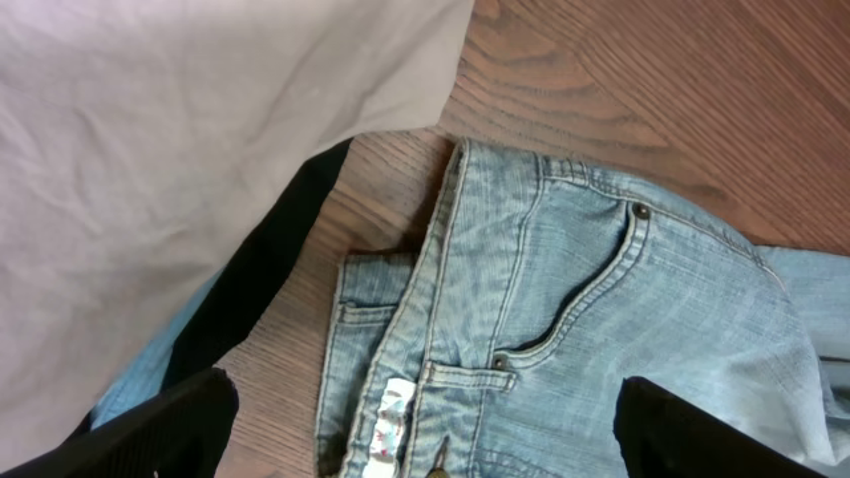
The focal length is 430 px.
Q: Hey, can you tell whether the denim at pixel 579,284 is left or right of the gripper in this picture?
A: Right
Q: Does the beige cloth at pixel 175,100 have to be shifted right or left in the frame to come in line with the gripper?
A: Right
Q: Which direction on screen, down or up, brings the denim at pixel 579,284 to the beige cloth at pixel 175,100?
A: Up
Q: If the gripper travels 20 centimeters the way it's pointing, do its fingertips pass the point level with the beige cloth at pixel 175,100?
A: Yep
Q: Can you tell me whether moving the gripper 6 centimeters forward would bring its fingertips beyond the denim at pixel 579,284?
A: Nope
